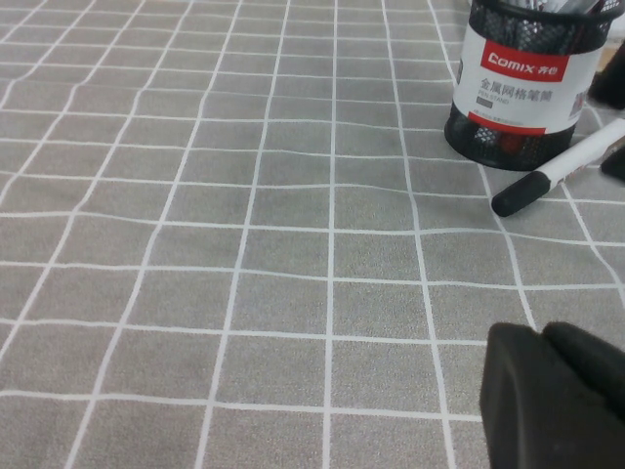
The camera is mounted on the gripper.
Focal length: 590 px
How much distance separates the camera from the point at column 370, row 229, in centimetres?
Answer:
~32.6cm.
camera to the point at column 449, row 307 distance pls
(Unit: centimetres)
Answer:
~27.8cm.
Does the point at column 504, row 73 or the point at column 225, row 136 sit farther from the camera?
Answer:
The point at column 225, row 136.
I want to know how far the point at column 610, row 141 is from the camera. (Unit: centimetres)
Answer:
~36.8cm.
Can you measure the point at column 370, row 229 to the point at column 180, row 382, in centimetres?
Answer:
~13.2cm.
